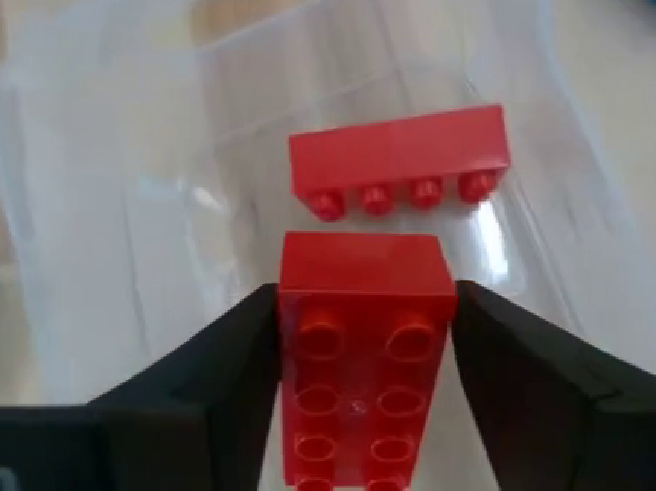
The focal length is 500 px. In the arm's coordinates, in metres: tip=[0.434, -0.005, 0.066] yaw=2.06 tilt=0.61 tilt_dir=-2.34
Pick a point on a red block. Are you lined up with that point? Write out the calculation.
Red block: pixel (363, 347)
Where the gripper would land if lowered straight down: (368, 303)
Offset right in the picture: about 0.000 m
Offset up in the picture: about -0.009 m
Picture right, in the arm's axes = (cos(yaw), sin(yaw)) = (cos(2.06), sin(2.06)) = (-0.470, 0.883)
Picture up, in the arm's axes = (-sin(yaw), cos(yaw)) = (-0.883, -0.470)
Move = offset right * picture right + offset up * picture up = 0.000 * (-0.470, 0.883) + (-0.009) * (-0.883, -0.470) = (0.008, 0.004) m
Goal = tip + move = (0.434, -0.005) + (0.008, 0.004) = (0.442, -0.001) m
Distance to move = sqrt(0.008^2 + 0.004^2) = 0.009 m
Lined up (within 0.02 m)? 0.009 < 0.02, so yes
